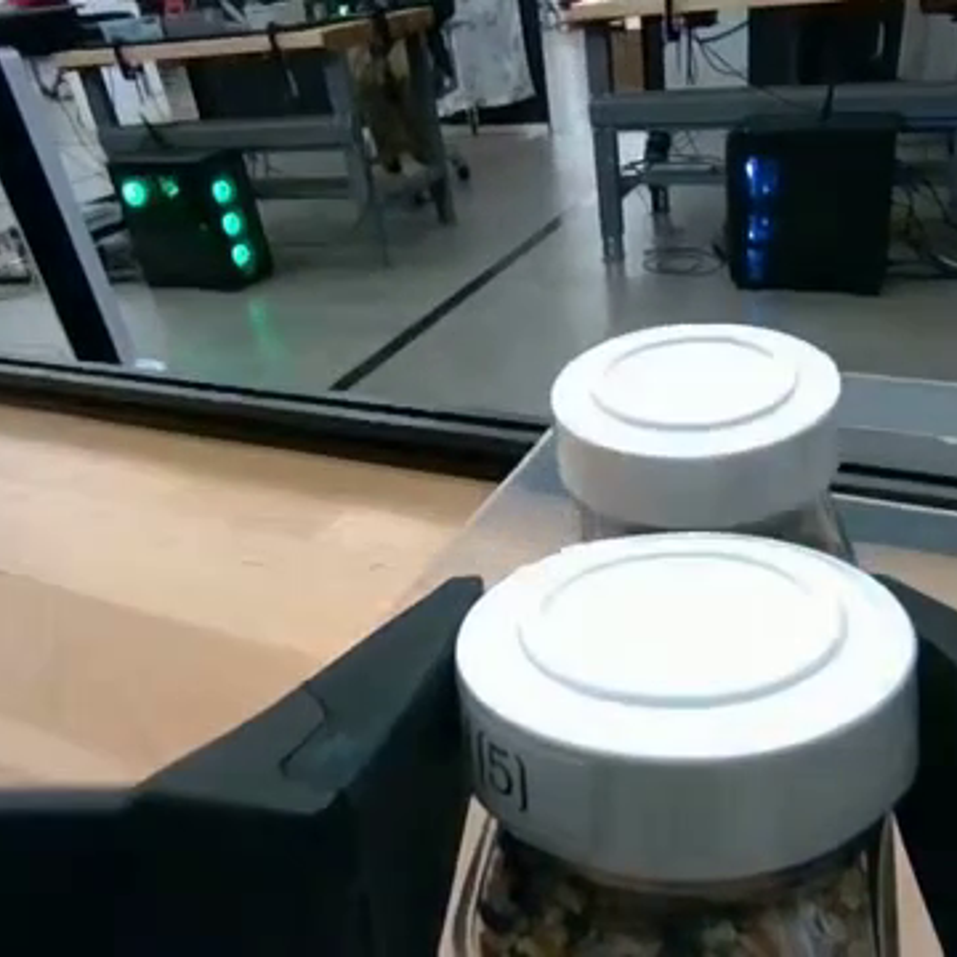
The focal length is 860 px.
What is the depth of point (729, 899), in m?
0.08
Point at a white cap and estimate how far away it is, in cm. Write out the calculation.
Position in the image: (684, 663)
Edges: (463, 708), (915, 708)
Apparent size = 915 - 463 = 452 px
True size ≈ 4.2 cm
Depth = focal length × true size / apparent size = 860 × 4.2 / 452 = 8.0 cm
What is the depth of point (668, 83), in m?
3.29
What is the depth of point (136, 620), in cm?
28.5
